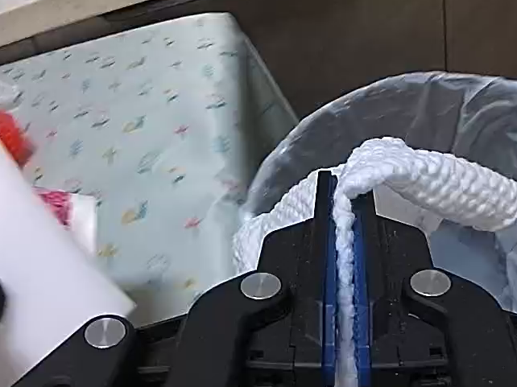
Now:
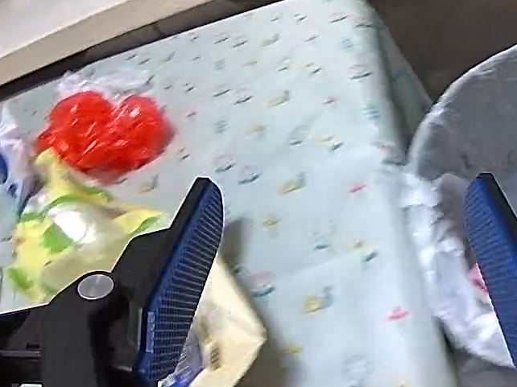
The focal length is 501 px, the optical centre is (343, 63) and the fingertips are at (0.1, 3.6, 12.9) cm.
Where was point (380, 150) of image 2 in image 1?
[222, 185]
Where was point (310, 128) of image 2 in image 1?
[158, 156]
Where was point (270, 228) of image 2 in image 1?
[107, 258]
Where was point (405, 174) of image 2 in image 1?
[243, 211]
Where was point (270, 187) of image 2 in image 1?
[112, 215]
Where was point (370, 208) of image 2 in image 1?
[204, 246]
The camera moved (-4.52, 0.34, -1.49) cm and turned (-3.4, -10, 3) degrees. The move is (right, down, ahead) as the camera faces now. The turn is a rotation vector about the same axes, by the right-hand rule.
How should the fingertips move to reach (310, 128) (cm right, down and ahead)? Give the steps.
Same point in image 1: (158, 156)
Lens distortion: too large to triangulate
Depth by eye ≈ 38.6 cm
Right of the camera = (x − centre x) × depth ÷ focal length = (310 − 343) × 38.6 ÷ 501 = -2.5 cm
Down from the camera = (y − centre y) × depth ÷ focal length = (128 − 63) × 38.6 ÷ 501 = 5.0 cm
Offset = (right, down, depth) − fingertips = (-2.5, 5.0, 38.6) − (0.1, 3.6, 12.9) = (-2.6, 1.4, 25.7) cm
Between the fingers? no
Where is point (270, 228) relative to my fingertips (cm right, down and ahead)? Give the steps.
Same point in image 1: (107, 258)
Lens distortion: too large to triangulate
Depth by eye ≈ 32.2 cm
Right of the camera ≈ -4.9 cm
Down from the camera ≈ 11.1 cm
Offset = (right, down, depth) − fingertips = (-4.9, 11.1, 32.2) − (0.1, 3.6, 12.9) = (-5.0, 7.5, 19.3) cm
Between the fingers? no
